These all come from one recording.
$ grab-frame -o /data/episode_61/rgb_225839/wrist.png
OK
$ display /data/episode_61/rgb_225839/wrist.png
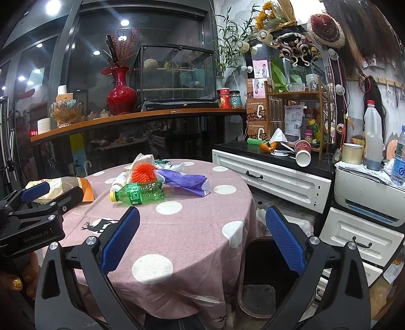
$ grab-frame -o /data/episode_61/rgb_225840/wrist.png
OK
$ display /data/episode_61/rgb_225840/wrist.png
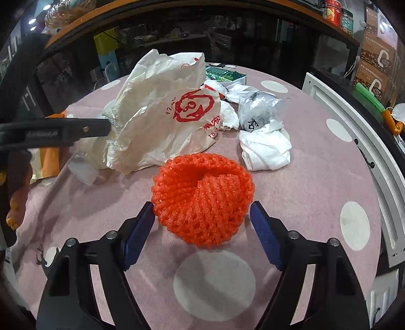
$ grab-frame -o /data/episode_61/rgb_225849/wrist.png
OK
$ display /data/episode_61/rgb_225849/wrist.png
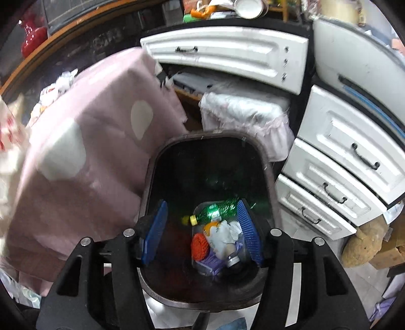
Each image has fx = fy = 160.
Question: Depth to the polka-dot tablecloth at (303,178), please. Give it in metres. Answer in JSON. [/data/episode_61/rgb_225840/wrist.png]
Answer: {"value_m": 0.162}

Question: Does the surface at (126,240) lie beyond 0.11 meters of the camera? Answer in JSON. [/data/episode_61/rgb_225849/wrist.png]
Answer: {"value": false}

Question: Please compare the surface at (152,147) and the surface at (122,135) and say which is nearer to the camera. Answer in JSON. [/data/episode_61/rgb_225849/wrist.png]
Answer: {"value": "surface at (122,135)"}

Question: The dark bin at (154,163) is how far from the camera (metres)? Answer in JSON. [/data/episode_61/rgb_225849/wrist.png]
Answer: {"value_m": 0.274}

